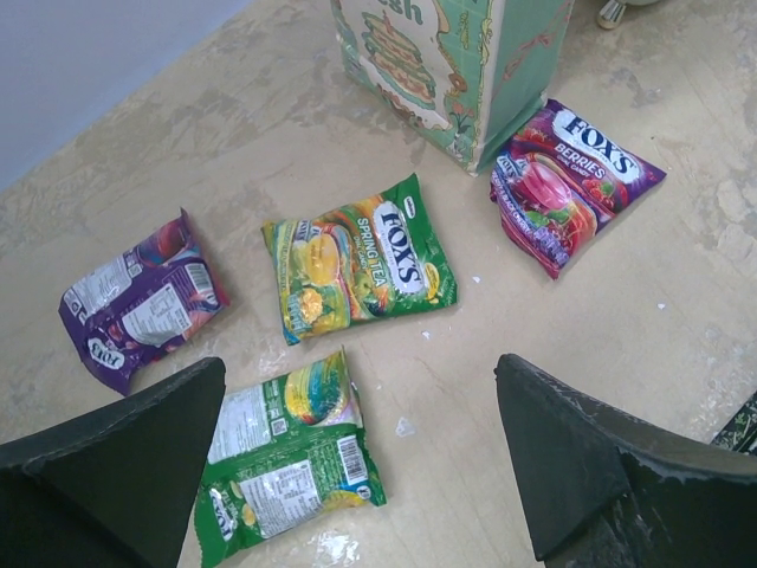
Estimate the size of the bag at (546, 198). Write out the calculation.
Real size ≈ 13.6 cm
Opposite edges: (509, 236), (607, 138)
Apparent size = √((607 − 509)² + (236 − 138)²) = 139 px
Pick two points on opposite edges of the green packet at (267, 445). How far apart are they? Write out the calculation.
Real size ≈ 12.0 cm
Opposite edges: (247, 388), (297, 525)
Apparent size = √((297 − 247)² + (525 − 388)²) = 146 px
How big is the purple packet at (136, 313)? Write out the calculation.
Real size ≈ 14.9 cm
Opposite edges: (79, 353), (207, 265)
Apparent size = √((207 − 79)² + (353 − 265)²) = 155 px
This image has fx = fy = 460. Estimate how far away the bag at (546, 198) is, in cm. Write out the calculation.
Depth = focal length × real size ÷ apparent size = 460 × 13.6 ÷ 139 = 45.0 cm
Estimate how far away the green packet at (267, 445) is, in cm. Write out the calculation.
Depth = focal length × real size ÷ apparent size = 460 × 12.0 ÷ 146 = 37.8 cm
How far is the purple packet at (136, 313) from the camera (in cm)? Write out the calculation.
Depth = focal length × real size ÷ apparent size = 460 × 14.9 ÷ 155 = 44.2 cm
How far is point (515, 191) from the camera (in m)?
0.420
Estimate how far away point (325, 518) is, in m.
0.384
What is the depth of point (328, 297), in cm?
41.3
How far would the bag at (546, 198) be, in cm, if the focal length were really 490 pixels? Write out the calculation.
Depth = focal length × real size ÷ apparent size = 490 × 13.6 ÷ 139 = 47.9 cm
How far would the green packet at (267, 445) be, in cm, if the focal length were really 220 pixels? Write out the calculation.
Depth = focal length × real size ÷ apparent size = 220 × 12.0 ÷ 146 = 18.1 cm
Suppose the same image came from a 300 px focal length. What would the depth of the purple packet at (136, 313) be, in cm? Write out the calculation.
Depth = focal length × real size ÷ apparent size = 300 × 14.9 ÷ 155 = 28.8 cm
